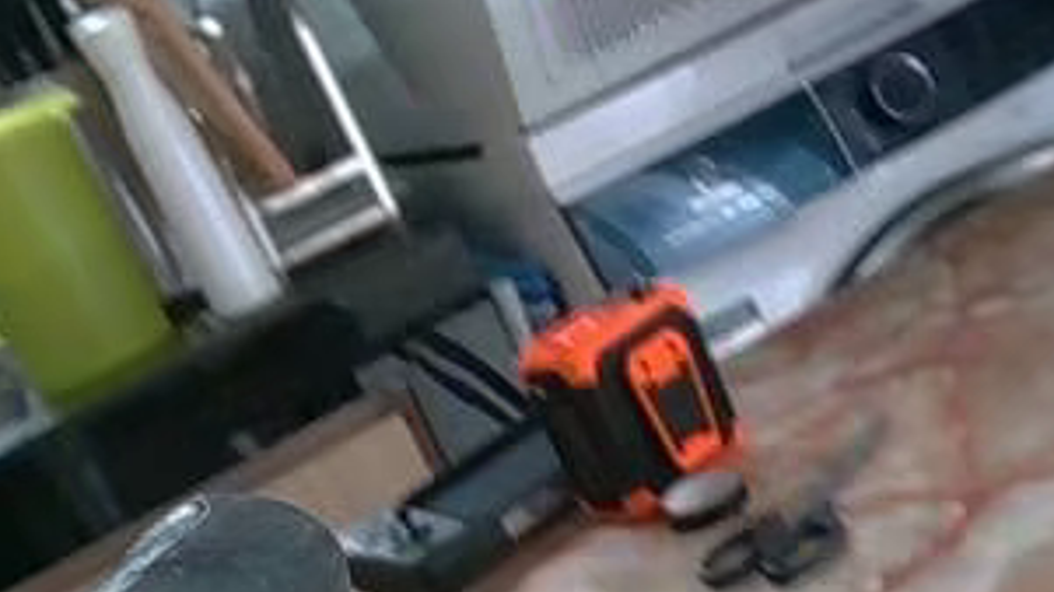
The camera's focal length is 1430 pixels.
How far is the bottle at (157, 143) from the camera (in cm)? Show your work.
True size ≈ 22.8 cm
Opposite edges: (81, 16), (256, 307)
Size in pixels = √((256 - 81)² + (307 - 16)²) = 340 px
Distance from the camera = focal length × true size / size in pixels = 1430 × 22.8 / 340 = 95.9 cm
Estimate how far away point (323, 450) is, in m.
1.05
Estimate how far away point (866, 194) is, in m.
1.06
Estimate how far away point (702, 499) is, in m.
0.66
